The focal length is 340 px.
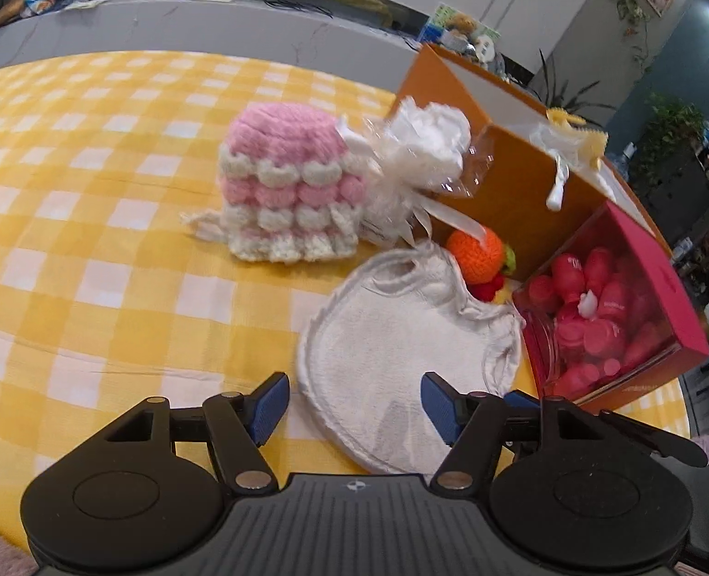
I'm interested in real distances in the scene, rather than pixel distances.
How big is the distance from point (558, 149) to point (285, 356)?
22.9cm

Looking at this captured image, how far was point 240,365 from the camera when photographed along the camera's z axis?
15.7 centimetres

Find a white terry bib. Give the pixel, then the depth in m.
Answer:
[400, 341], 0.195 m

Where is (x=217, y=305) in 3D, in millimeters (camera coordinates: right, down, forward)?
(-72, 9, 171)

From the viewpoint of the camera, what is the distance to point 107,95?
24.3 centimetres

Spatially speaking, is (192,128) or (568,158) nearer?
(568,158)

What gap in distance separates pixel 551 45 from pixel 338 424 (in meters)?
2.240

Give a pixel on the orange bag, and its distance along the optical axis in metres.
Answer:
(529, 212), 0.217 metres

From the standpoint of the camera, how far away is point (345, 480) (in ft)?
0.197

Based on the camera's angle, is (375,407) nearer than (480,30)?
Yes

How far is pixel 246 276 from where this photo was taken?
187mm

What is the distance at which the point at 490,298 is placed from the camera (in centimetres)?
22.4

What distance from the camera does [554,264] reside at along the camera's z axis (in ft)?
0.769

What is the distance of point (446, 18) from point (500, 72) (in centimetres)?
43.8

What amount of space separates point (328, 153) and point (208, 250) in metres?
0.089

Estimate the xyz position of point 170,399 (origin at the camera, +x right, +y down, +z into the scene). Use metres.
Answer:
(-0.084, 0.051, 0.135)

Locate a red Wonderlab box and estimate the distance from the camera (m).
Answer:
[630, 313], 0.167 m

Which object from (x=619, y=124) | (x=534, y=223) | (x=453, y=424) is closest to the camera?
(x=453, y=424)

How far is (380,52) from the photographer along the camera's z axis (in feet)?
4.261

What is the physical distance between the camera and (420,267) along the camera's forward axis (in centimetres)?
21.0

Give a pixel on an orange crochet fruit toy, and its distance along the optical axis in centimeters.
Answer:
(481,256), 20.7 centimeters
